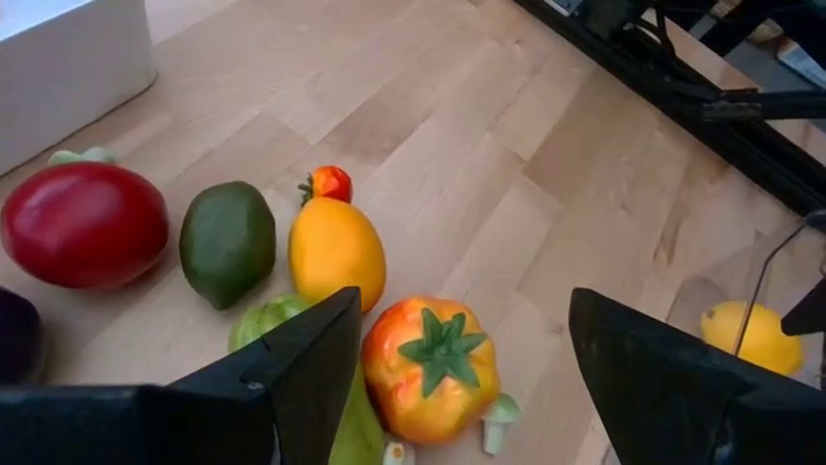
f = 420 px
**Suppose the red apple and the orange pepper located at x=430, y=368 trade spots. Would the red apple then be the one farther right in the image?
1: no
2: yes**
2

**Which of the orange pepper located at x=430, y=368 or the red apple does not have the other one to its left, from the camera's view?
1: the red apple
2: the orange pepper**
1

